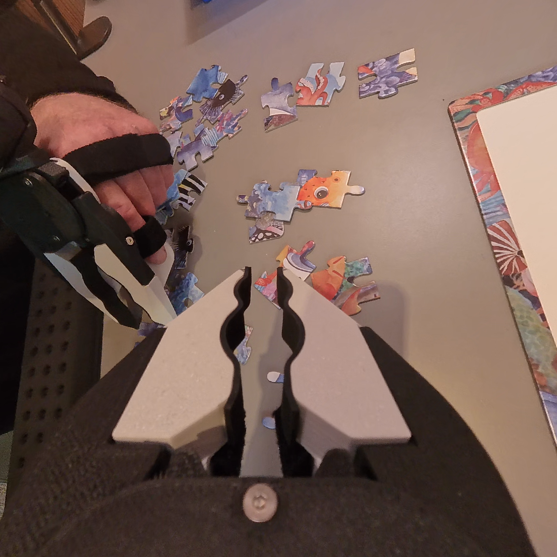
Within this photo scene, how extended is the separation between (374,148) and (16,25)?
0.36 meters

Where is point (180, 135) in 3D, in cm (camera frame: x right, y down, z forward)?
(-11.4, -16.3, 34.6)

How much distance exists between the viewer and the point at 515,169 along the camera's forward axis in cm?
21.9

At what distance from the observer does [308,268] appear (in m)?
0.25

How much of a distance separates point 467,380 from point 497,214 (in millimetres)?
116

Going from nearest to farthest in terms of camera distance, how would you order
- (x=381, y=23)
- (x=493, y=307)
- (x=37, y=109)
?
(x=493, y=307), (x=37, y=109), (x=381, y=23)

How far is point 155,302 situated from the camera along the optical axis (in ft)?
0.77

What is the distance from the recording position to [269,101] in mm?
316

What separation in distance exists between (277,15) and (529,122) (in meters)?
0.28

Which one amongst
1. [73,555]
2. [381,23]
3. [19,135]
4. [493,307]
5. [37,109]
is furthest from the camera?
[381,23]

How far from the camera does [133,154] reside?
0.702ft

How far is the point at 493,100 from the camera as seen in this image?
0.785 ft

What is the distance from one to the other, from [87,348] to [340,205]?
0.28 metres

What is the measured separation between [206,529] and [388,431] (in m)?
0.04

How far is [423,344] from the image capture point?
204 mm

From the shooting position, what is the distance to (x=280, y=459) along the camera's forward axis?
0.690ft

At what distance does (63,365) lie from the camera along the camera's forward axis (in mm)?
282

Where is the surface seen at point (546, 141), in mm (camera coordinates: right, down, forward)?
(182, -93, 219)

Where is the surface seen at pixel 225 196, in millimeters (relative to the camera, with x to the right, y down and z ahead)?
(-55, -82, 301)

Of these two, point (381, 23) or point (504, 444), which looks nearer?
point (504, 444)

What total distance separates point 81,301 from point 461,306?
344 millimetres

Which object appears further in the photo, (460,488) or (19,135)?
(19,135)

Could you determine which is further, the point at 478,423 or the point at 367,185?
the point at 367,185
